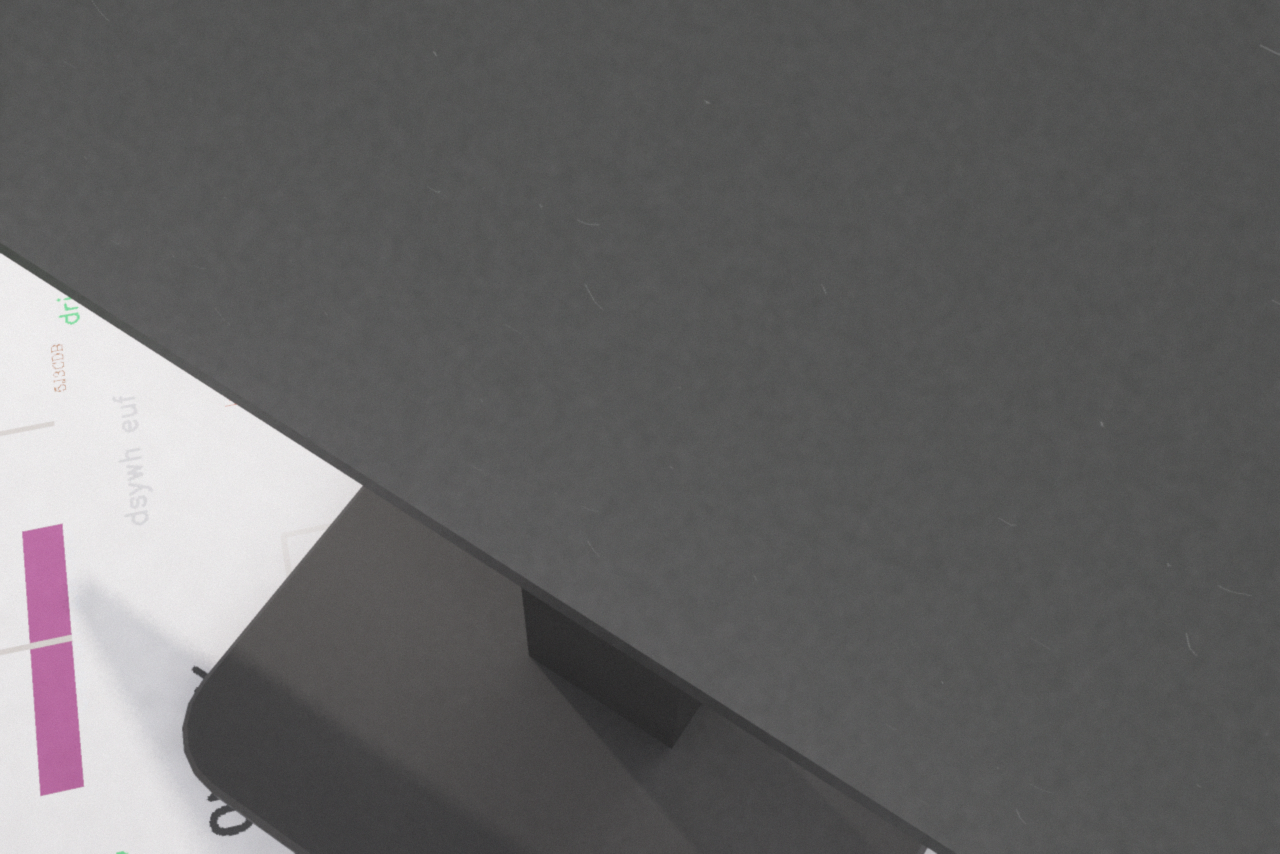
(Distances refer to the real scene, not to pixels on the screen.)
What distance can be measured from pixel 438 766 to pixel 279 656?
64mm

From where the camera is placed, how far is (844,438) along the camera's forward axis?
26.1 centimetres

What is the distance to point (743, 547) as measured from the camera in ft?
1.05

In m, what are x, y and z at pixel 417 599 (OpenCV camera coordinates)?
(-0.073, 0.057, 0.528)

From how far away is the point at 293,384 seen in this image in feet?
1.34

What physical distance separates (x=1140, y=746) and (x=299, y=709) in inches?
11.82

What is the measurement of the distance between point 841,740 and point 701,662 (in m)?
0.04

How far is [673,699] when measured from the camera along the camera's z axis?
464 millimetres

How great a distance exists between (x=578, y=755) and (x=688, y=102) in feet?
1.07

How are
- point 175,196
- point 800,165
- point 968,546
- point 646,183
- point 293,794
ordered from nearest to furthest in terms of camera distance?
point 800,165, point 646,183, point 968,546, point 175,196, point 293,794

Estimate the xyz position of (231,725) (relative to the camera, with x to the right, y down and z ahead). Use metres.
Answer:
(-0.129, 0.094, 0.507)

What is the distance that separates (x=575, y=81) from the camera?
225 mm

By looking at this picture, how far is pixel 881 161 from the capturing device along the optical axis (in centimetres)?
20.0

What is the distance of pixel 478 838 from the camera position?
0.49 meters

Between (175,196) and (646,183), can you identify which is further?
(175,196)

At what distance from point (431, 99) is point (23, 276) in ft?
1.28

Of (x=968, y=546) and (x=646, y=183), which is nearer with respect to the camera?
(x=646, y=183)

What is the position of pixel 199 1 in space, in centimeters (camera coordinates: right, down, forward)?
(-7.5, -7.2, 27.3)

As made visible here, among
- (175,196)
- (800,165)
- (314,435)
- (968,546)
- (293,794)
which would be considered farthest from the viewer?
(293,794)

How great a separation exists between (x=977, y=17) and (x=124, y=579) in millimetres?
433

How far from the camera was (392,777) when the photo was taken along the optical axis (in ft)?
1.64

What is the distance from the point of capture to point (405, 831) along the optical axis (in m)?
0.49

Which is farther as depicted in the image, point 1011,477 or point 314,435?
point 314,435
